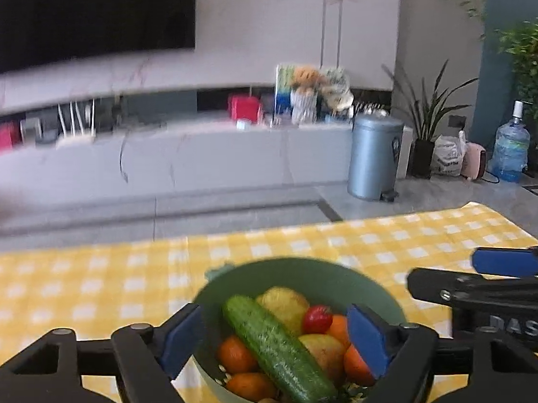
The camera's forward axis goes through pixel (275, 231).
Write the position of the cucumber relative to the camera as x, y, z, in mm, using the axes x right, y down, z forward. Answer: (1, 95, 267)
